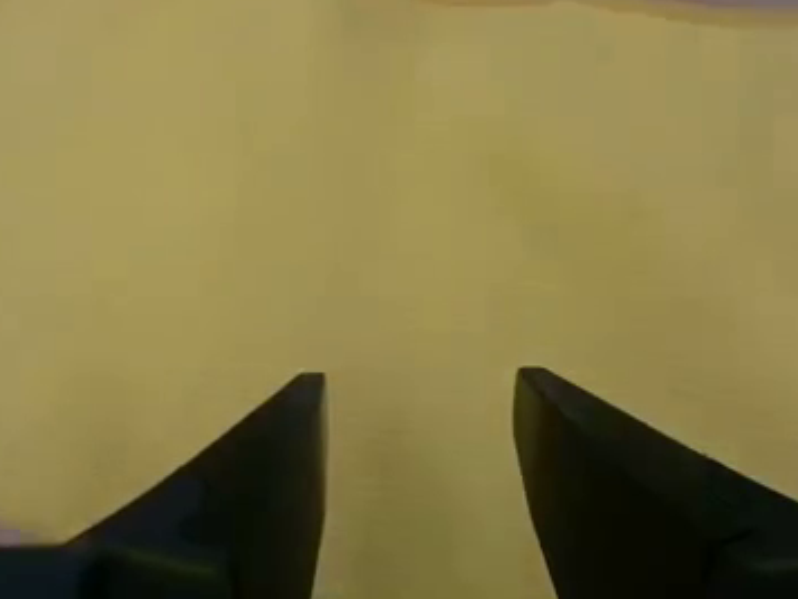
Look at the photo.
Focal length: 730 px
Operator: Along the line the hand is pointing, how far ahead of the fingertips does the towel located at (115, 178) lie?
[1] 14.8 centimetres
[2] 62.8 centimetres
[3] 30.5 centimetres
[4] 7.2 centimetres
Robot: [4] 7.2 centimetres
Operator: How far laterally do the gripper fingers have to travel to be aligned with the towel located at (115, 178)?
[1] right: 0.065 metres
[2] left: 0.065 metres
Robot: [2] left: 0.065 metres
